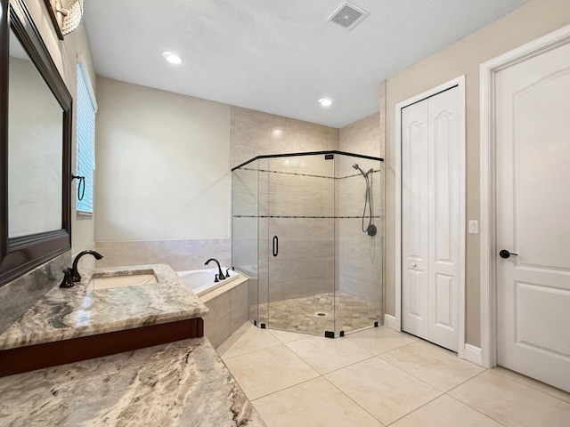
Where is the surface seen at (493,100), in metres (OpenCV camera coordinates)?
(1.59, -0.86, 2.16)

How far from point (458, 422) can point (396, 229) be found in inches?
63.9

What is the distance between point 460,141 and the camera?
234 cm

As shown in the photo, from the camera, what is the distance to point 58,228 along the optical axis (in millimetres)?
1475

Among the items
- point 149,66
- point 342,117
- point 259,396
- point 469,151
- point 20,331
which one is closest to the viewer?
point 20,331

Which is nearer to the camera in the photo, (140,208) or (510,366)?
(510,366)

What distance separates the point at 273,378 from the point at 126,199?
2447mm

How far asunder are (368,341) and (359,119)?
123 inches

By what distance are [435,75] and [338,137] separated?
2252 millimetres

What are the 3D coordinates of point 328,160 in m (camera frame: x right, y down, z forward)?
(0.48, -0.59, 3.15)

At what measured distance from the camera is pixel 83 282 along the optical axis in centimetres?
143

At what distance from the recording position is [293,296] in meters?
3.71

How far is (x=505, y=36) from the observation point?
2078 millimetres

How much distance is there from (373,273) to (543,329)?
1.49 metres

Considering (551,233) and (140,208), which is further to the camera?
(140,208)

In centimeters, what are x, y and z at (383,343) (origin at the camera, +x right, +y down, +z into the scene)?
(89, 118, 256)

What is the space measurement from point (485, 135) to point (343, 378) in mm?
2086

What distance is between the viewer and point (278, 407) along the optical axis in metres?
1.68

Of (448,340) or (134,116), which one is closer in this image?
(448,340)

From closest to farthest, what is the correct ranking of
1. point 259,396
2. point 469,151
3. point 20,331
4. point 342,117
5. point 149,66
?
point 20,331, point 259,396, point 469,151, point 149,66, point 342,117

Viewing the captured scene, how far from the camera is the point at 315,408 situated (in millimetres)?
1673

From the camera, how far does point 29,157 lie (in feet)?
3.48

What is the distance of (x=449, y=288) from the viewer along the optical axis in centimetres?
244
